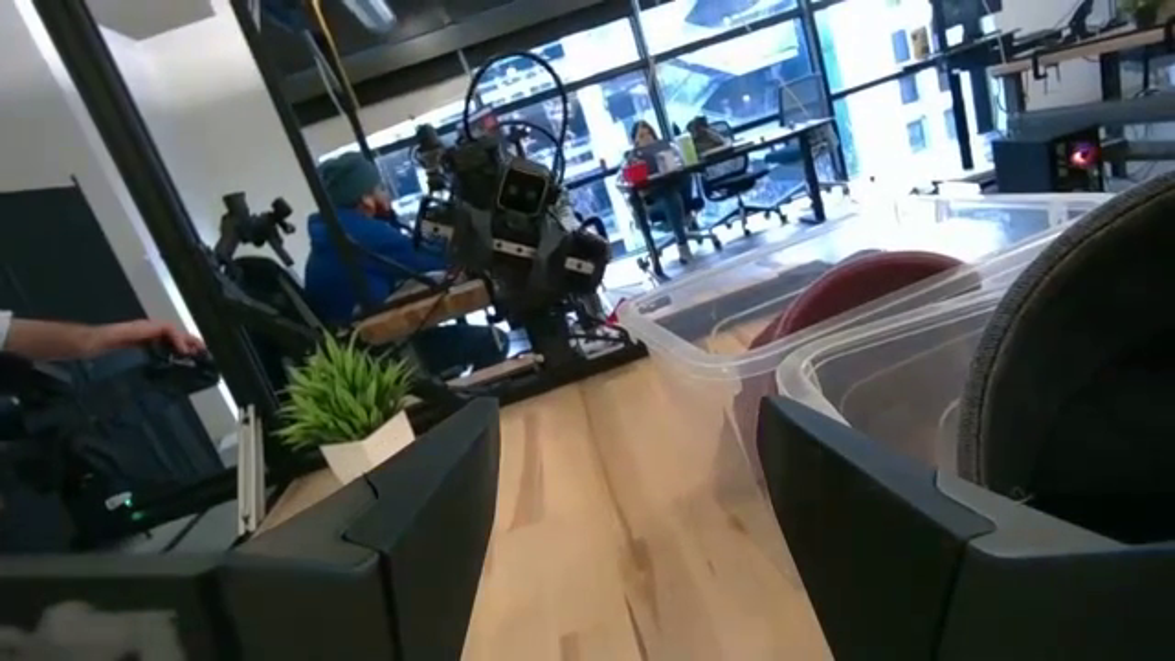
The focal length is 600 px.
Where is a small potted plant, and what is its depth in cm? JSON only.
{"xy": [344, 419], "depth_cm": 57.9}
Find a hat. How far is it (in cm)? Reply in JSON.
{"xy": [349, 173], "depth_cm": 204.1}
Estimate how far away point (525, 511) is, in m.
0.49
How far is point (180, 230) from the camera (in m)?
0.66
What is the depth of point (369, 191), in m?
2.05
